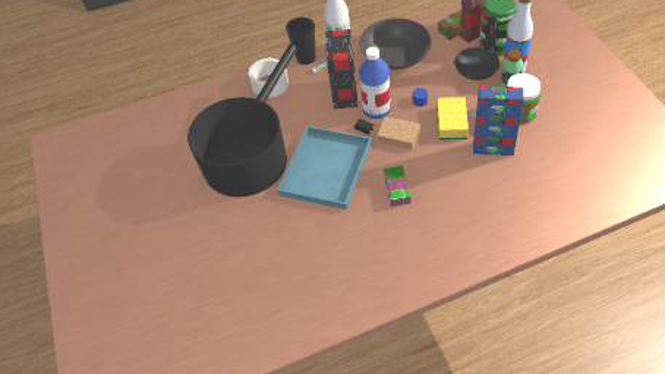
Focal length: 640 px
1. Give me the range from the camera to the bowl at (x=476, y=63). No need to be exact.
approx. 5 feet
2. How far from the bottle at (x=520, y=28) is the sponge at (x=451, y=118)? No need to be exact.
approx. 1 foot
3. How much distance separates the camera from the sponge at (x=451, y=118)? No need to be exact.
approx. 5 feet
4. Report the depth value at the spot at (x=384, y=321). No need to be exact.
approx. 4 feet
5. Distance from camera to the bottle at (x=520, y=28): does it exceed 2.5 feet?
yes
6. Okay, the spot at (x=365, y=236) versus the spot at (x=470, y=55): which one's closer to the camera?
the spot at (x=365, y=236)
